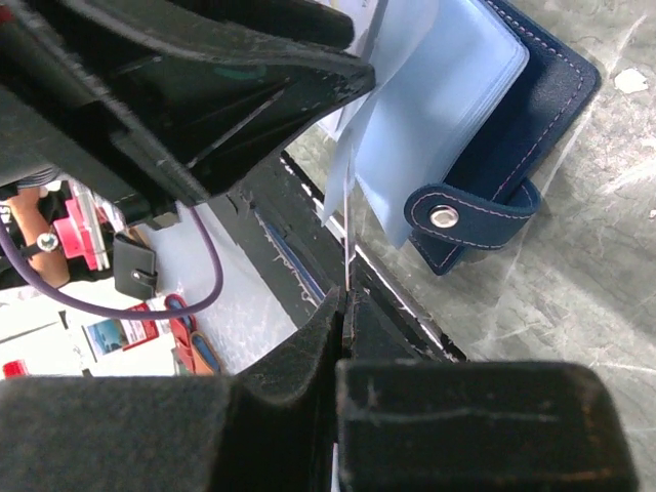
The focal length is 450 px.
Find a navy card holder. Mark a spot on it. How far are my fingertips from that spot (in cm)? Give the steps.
Where the fingertips would meet: pixel (350, 299), depth ≈ 14.9 cm
Navy card holder: pixel (466, 212), depth ≈ 14.2 cm
Ahead = object depth − fingertip depth = 14.2 − 14.9 = -0.7 cm
Right of the fingertips ≈ 3.7 cm
Down from the fingertips ≈ -2.9 cm
Total distance = √(ahead² + right² + down²) = √((-0.7)² + 3.7² + (-2.9)²) = 4.8 cm
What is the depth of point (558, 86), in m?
0.13
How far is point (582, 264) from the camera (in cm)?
15.0
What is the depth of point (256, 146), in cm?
16.5
